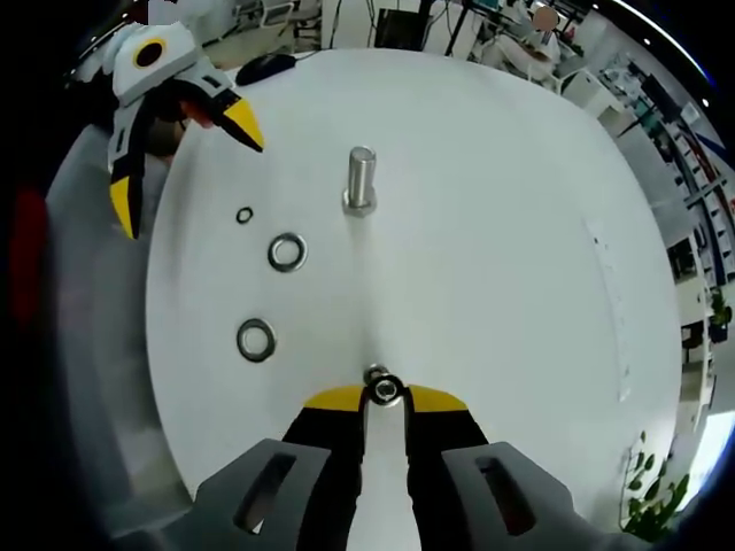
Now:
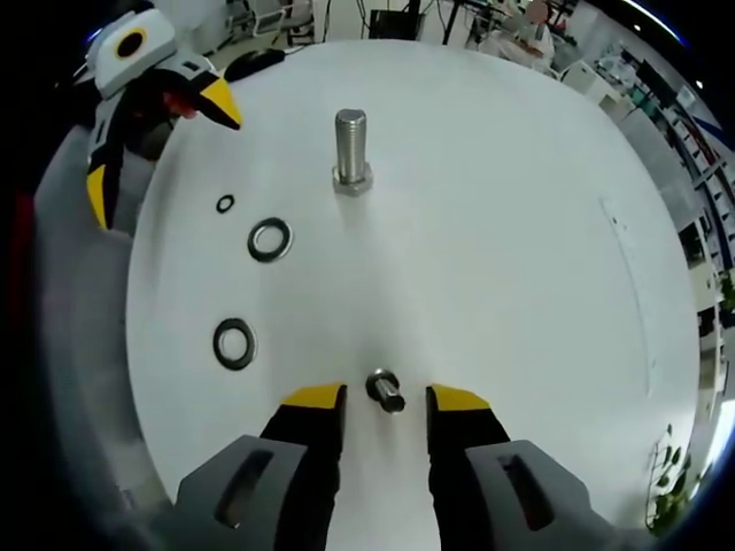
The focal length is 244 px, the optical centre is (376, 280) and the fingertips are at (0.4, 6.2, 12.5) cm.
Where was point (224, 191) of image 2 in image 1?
[243, 203]
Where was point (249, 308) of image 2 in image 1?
[269, 310]
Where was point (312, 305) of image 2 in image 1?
[324, 311]
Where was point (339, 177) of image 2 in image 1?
[348, 200]
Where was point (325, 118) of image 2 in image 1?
[335, 136]
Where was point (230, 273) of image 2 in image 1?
[250, 280]
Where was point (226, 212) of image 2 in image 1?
[246, 223]
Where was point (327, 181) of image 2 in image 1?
[337, 201]
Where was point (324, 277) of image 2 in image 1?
[334, 287]
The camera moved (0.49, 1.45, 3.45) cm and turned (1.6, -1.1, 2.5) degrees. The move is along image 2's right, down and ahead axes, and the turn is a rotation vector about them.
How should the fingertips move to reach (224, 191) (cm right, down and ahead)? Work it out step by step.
Same point in image 1: (243, 203)
Lens distortion: too large to triangulate
Depth: about 17.6 cm
Right of the camera: about -13.6 cm
Down from the camera: about -8.0 cm
From the fingertips = (right, down, depth) - fingertips = (-13.6, -8.0, 17.6) - (0.4, 6.2, 12.5) = (-14.0, -14.2, 5.1) cm
Between the fingers? no
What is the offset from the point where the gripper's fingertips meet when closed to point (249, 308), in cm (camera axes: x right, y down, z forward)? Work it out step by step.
Same point in image 1: (269, 310)
Lens distortion: too large to triangulate
Depth: about 14.9 cm
Right of the camera: about -8.6 cm
Down from the camera: about 1.9 cm
From the fingertips = (right, down, depth) - fingertips = (-8.6, 1.9, 14.9) - (0.4, 6.2, 12.5) = (-9.0, -4.3, 2.4) cm
Between the fingers? no
